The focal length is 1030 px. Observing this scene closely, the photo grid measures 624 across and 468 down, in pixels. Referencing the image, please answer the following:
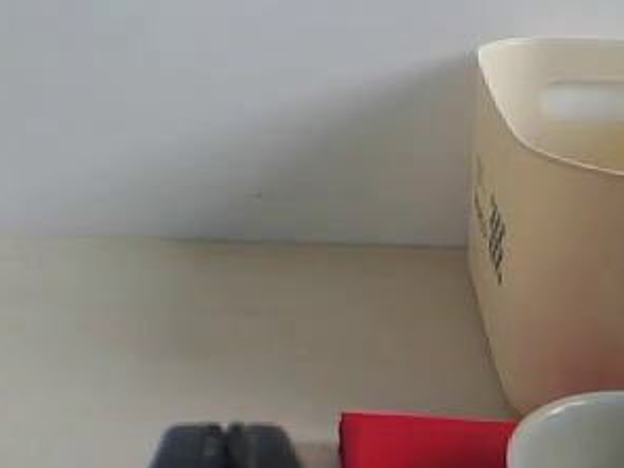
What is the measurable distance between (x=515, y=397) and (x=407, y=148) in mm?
202

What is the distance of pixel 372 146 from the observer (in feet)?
2.240

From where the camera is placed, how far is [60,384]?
536mm

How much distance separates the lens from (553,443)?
430mm

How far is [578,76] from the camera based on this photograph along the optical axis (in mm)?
665

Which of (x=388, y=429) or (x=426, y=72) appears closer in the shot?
(x=388, y=429)

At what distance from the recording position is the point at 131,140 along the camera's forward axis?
67.9cm

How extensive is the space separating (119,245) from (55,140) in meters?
0.083

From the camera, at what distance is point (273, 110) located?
26.42 inches

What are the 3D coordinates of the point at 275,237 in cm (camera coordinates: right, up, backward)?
(-2.5, -0.2, -71.4)

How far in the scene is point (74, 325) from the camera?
59.6cm

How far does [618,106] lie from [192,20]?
27.8cm

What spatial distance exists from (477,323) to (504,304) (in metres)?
0.078

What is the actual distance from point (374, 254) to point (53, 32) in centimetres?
25.7

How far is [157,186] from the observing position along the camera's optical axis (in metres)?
0.692

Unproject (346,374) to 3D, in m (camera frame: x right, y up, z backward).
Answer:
(0.018, -0.075, -0.560)

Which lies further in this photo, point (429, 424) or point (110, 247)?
point (110, 247)

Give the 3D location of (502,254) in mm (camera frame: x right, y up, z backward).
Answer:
(99, -10, -551)

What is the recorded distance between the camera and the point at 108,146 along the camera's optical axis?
68.0 cm

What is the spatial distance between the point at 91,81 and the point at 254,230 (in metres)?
0.150

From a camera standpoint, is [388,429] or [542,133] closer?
[388,429]
